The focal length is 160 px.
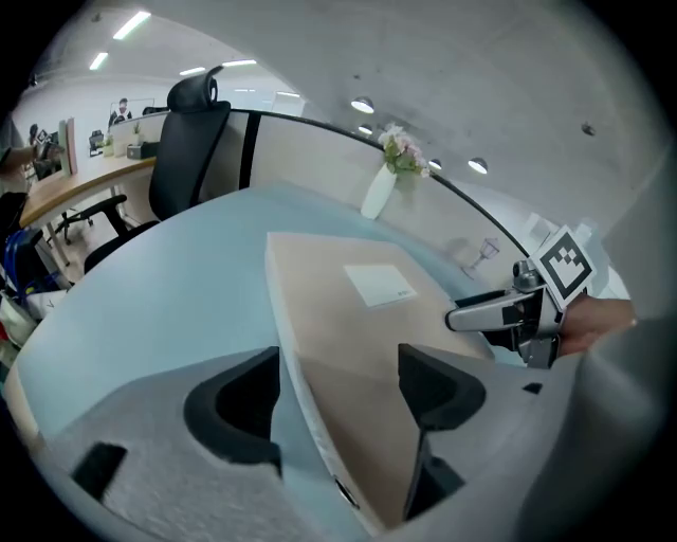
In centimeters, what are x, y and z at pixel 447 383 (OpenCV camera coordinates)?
(3.9, 4.0, 4.2)

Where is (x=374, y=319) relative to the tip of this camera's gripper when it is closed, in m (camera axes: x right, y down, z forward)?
(0.021, -0.015, 0.008)

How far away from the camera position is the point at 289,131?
0.458 meters

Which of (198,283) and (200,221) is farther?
(200,221)

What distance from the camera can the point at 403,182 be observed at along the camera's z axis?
1.679 feet

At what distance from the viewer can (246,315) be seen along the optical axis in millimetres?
156

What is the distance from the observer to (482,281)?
0.608 m

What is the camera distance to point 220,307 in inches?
5.87

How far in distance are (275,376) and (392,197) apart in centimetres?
62.5

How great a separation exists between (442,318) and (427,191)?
1.812 feet

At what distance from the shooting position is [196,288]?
15.1cm

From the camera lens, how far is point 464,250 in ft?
2.007

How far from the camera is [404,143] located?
1.245 feet

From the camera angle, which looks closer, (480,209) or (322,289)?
(322,289)

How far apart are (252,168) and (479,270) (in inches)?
45.07

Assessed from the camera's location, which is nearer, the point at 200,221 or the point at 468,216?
the point at 200,221

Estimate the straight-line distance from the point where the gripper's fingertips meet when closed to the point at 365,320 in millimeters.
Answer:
20

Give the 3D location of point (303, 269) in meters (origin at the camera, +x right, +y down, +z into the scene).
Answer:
(-0.029, 0.000, 0.130)

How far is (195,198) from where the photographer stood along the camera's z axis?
413 millimetres

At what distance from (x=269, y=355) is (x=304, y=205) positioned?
1.439 ft

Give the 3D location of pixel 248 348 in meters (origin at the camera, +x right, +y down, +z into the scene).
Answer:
(-0.086, 0.076, 0.132)

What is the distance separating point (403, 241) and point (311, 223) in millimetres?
319

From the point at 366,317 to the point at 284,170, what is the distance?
0.643m

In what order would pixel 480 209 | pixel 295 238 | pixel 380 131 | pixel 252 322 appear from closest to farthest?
pixel 252 322, pixel 295 238, pixel 380 131, pixel 480 209

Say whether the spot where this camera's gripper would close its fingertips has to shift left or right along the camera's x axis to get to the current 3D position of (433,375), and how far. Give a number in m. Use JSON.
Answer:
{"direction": "right", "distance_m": 0.030}

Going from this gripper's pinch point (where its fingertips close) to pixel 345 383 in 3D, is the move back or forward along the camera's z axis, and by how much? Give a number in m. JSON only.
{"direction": "back", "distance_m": 0.028}

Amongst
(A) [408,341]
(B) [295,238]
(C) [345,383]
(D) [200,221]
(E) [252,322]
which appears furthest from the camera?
(D) [200,221]
